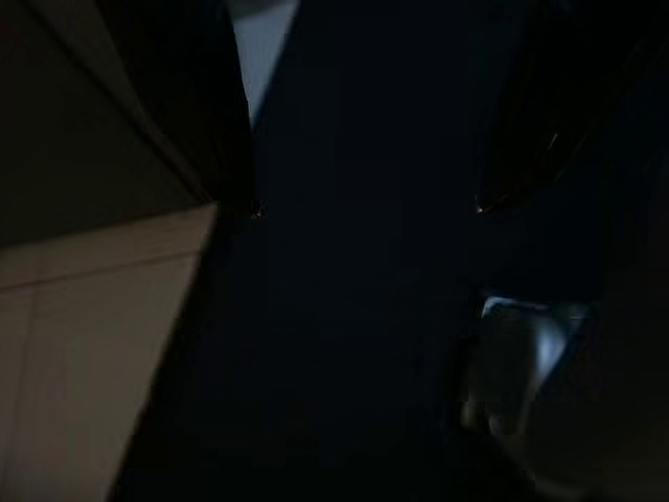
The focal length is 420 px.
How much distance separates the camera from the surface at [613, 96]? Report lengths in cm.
6.5 centimeters
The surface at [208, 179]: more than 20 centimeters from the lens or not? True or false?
False
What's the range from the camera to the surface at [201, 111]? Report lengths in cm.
7.1 centimeters
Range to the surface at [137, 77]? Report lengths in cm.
6.6 centimeters
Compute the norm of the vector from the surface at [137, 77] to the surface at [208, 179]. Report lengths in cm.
2.5 centimeters
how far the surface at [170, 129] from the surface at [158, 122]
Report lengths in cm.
0.2 centimeters
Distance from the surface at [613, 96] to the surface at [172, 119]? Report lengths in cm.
7.1 centimeters
